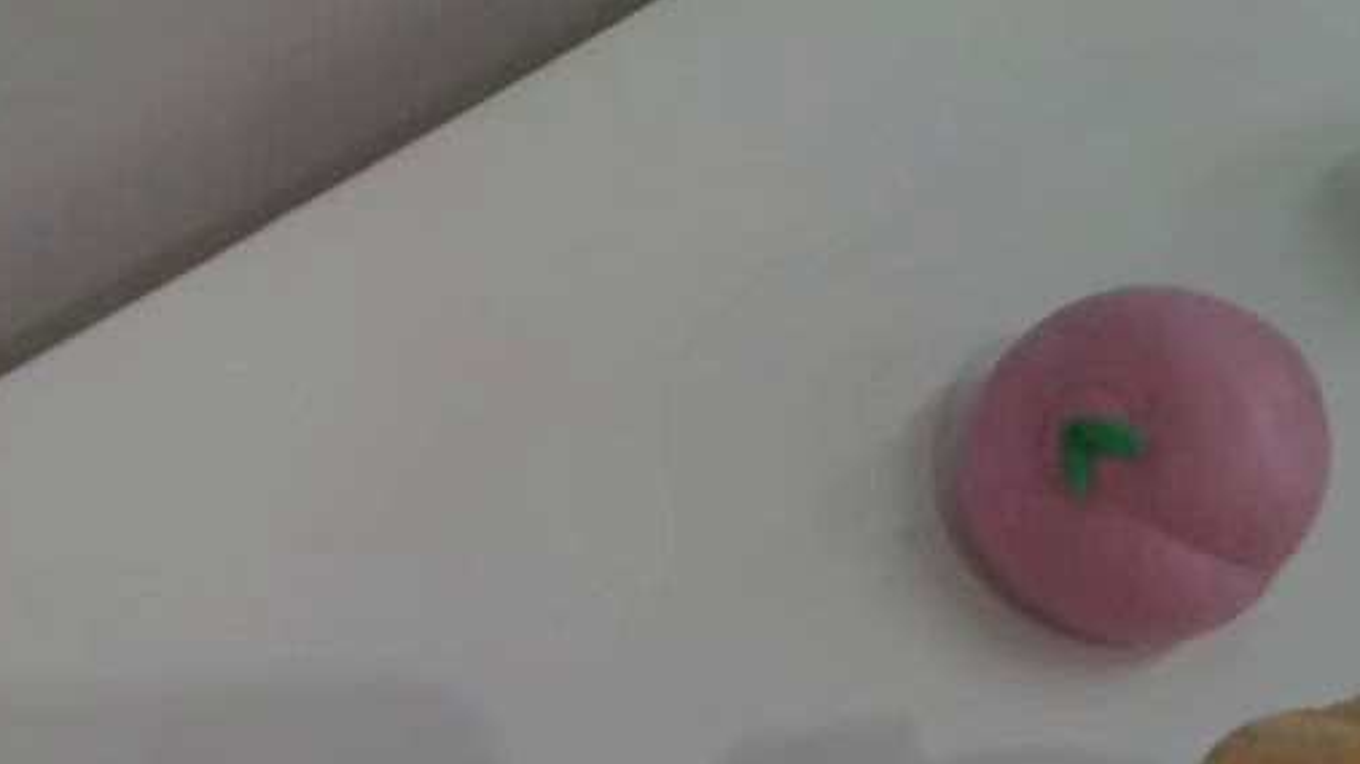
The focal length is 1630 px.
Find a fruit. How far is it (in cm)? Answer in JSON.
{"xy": [1140, 461], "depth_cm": 28.2}
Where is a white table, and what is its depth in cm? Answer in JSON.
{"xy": [455, 542], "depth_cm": 30.4}
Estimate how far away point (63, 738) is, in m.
0.28
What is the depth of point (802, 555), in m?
0.31
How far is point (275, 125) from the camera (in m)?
0.35
